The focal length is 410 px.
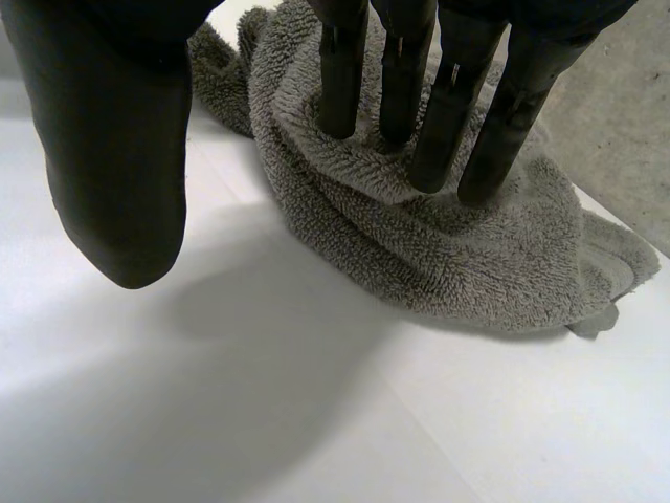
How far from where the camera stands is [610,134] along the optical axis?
21.30 inches

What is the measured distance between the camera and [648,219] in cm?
53.2

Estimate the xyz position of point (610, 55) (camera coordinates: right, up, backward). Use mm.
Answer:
(359, 248, -524)

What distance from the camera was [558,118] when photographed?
22.76 inches

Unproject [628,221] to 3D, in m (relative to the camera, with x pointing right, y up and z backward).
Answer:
(0.397, 0.035, -0.546)

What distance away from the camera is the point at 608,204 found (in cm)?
55.7

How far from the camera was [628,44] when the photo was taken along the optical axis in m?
0.510

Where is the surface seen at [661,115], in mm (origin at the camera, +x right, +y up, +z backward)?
(407, 163, -504)

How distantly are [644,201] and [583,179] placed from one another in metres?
0.077

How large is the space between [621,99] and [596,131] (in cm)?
4.6

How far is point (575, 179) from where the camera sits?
0.579 meters

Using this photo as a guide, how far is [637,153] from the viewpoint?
0.526 metres

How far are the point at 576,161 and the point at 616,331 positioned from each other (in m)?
0.295

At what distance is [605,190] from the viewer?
1.828 ft

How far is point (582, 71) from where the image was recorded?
1.796ft
